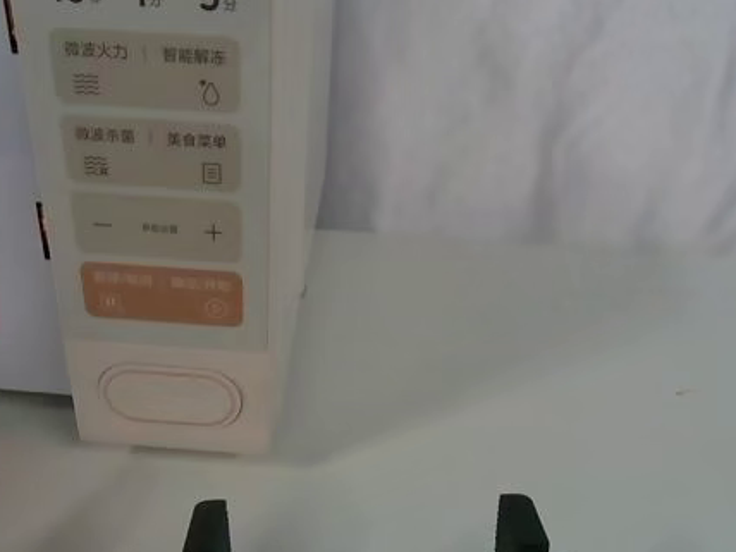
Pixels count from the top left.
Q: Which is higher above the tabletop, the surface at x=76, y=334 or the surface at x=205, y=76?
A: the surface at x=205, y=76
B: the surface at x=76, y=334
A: A
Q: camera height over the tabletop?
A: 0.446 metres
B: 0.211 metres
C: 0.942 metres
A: B
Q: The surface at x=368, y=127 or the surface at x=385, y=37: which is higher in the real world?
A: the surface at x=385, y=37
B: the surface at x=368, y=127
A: A
